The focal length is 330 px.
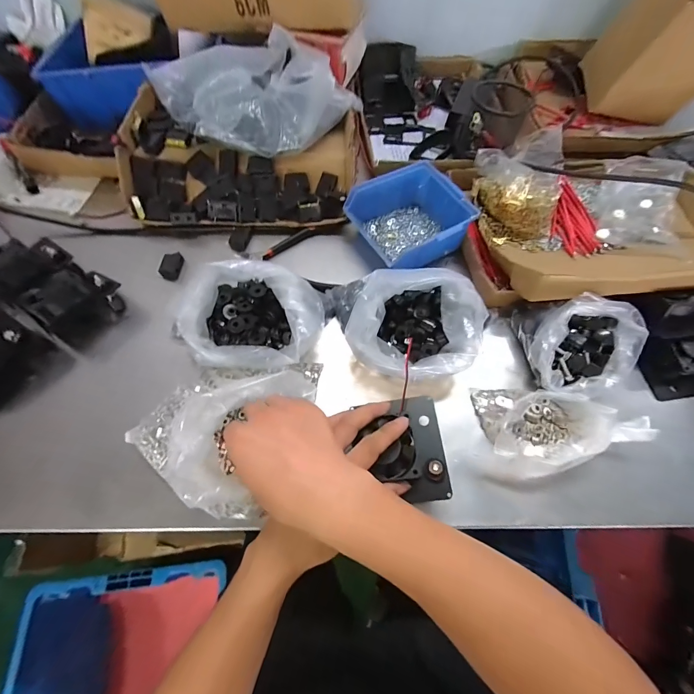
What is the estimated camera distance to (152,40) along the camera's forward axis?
1.712 feet

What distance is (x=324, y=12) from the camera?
53.3 cm

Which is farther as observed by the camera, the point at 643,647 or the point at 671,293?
the point at 643,647

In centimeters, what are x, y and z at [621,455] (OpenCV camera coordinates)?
(29.4, 11.6, 35.4)

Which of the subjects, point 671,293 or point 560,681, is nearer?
point 560,681

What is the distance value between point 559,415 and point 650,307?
0.17 meters

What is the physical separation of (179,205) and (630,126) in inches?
30.06

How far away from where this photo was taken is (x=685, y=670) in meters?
0.57

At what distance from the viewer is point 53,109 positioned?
0.52 meters

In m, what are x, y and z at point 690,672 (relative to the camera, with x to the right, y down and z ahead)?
(0.591, 0.561, 0.570)

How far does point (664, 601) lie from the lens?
0.64 m

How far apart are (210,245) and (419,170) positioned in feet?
1.12

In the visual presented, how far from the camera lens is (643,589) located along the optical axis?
65.5 centimetres

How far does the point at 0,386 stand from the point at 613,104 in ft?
3.21

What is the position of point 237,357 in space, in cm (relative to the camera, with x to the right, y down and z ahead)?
(-11.4, 1.1, 34.6)

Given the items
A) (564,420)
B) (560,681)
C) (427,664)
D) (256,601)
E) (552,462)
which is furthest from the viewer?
(427,664)

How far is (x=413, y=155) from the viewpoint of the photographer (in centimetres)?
53.6

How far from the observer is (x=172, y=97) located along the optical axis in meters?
0.39

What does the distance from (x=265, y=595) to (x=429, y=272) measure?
333mm

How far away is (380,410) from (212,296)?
21.7 cm

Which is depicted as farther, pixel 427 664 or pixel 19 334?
pixel 427 664

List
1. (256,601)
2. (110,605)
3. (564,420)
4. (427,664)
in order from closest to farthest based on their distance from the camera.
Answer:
(256,601) < (564,420) < (427,664) < (110,605)

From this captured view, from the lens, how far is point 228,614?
26.0cm
